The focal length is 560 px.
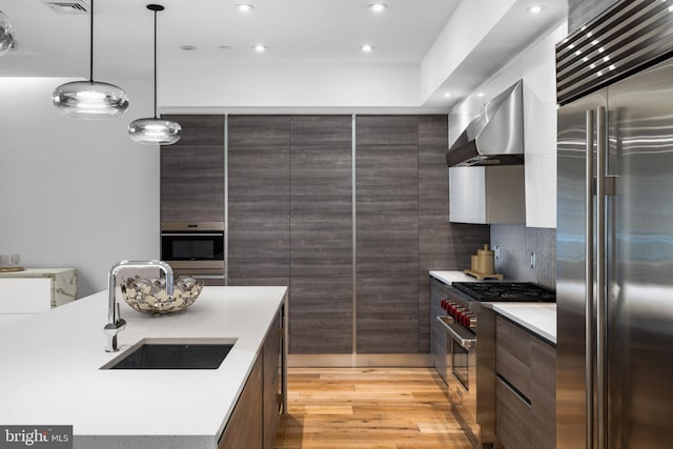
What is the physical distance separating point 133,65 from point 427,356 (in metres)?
3.69

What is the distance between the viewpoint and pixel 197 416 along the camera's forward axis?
1345 millimetres

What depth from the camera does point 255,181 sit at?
5.07 meters

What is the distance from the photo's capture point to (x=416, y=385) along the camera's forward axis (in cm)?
453

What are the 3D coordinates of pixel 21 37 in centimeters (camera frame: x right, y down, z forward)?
(-233, -139, 417)

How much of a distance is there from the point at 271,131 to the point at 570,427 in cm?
377

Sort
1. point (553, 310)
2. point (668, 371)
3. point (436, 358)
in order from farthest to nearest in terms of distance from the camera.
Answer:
point (436, 358) → point (553, 310) → point (668, 371)

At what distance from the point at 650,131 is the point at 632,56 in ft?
0.79

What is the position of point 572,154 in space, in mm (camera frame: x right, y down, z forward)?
(785, -234, 1874)

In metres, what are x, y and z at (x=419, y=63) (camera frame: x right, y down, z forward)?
(0.72, -1.40, 4.91)

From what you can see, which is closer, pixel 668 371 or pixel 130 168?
pixel 668 371

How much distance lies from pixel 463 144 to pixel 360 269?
183cm

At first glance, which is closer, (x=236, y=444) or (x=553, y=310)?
(x=236, y=444)

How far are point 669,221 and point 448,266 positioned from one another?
376 centimetres

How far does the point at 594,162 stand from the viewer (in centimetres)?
172

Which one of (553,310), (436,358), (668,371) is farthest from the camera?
(436,358)

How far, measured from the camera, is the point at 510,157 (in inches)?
131

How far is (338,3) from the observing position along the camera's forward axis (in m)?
3.50

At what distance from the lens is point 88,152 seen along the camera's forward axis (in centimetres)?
551

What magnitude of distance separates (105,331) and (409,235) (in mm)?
3474

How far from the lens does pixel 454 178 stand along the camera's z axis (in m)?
4.87

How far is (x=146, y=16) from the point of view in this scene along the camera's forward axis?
3730 millimetres
